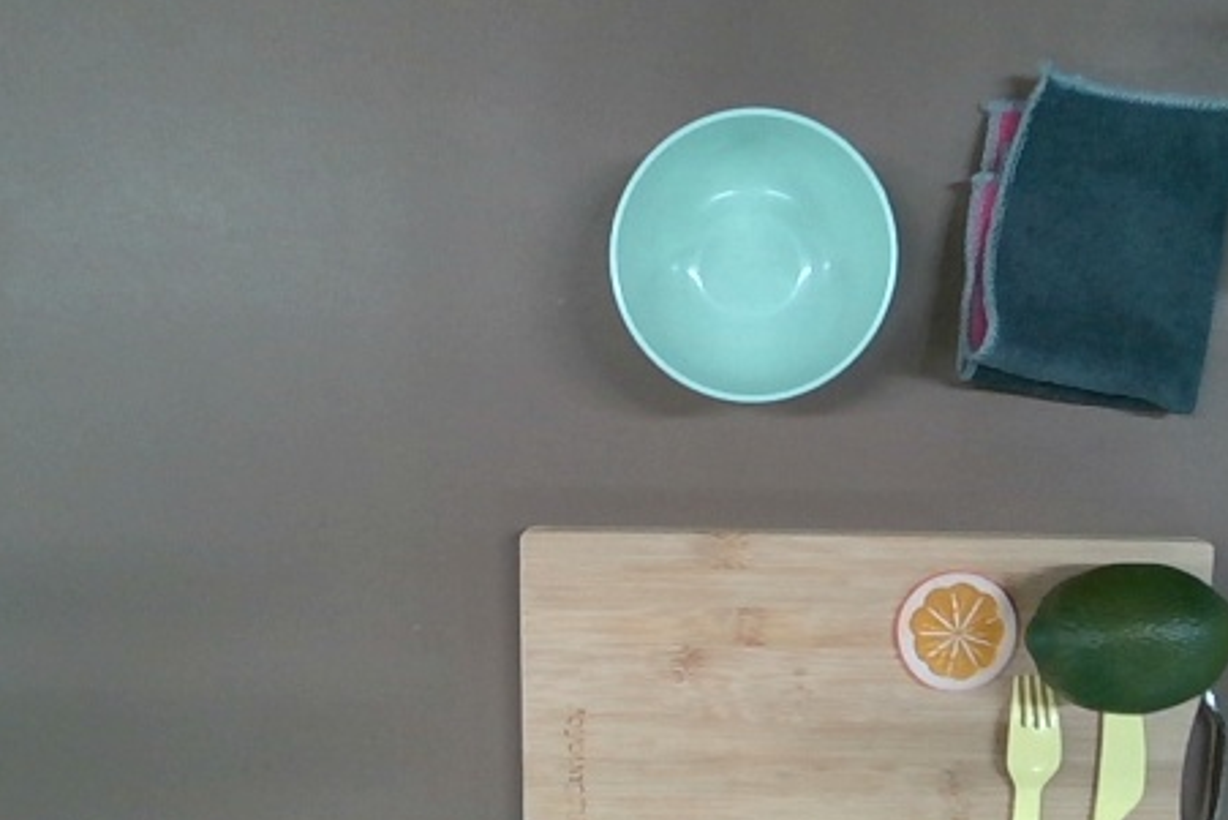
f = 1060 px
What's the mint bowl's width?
12.1 centimeters
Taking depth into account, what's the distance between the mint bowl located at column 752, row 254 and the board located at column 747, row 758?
24.0 centimeters
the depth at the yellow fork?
51.4 centimeters
